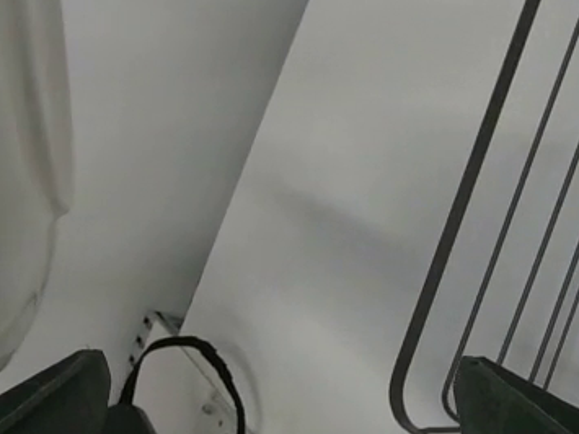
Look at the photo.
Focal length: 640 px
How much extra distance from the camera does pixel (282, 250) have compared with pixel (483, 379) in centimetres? ~54.1 centimetres
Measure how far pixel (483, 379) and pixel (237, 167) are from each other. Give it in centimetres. ~79.1 centimetres
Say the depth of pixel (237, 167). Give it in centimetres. ~90.5 centimetres
